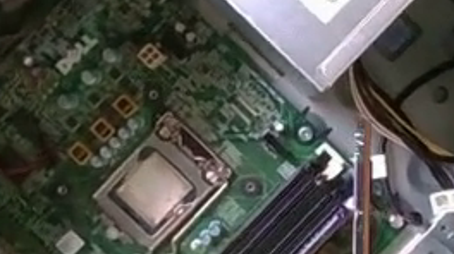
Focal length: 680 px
Operator: Width across the processor socket at x=172, y=175, please.
[1] 4.9 cm
[2] 2.7 cm
Robot: [1] 4.9 cm
Operator: What is the maximum extent of the processor socket at x=172, y=175?
[1] 3.7 cm
[2] 6.9 cm
Robot: [2] 6.9 cm
Operator: Give me the range from the camera to the processor socket at x=172, y=175.
[1] 107.9 cm
[2] 38.0 cm
[3] 64.1 cm
[4] 22.6 cm
Robot: [2] 38.0 cm
